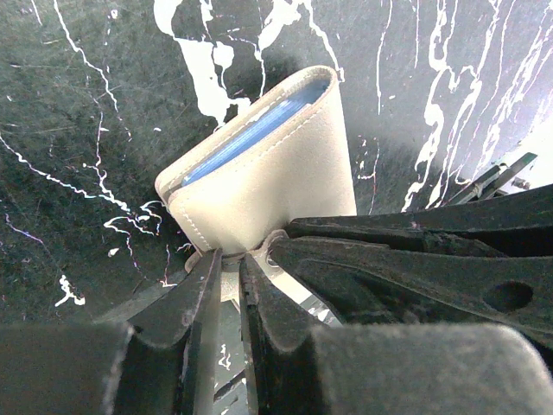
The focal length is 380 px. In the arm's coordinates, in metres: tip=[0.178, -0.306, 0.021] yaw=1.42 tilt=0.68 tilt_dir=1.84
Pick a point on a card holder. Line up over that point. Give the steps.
Card holder: pixel (263, 176)
Going straight down, the gripper lands at: (226, 255)
Gap right in the picture ≈ 0.010 m
Gap up in the picture ≈ 0.037 m
Picture right, in the arm's axes = (cos(yaw), sin(yaw)) = (cos(1.42), sin(1.42)) = (0.150, 0.989)
Picture up, in the arm's axes = (-sin(yaw), cos(yaw)) = (-0.989, 0.150)
Move = gap right × picture right + gap up × picture up = 0.010 × (0.150, 0.989) + 0.037 × (-0.989, 0.150) = (-0.035, 0.015) m
Target = tip + move = (0.178, -0.306) + (-0.035, 0.015) = (0.143, -0.291) m
Length of the move = √((-0.035)² + 0.015²) = 0.038 m
Lined up before the move (within 0.02 m)? 0.038 ≥ 0.02, so no
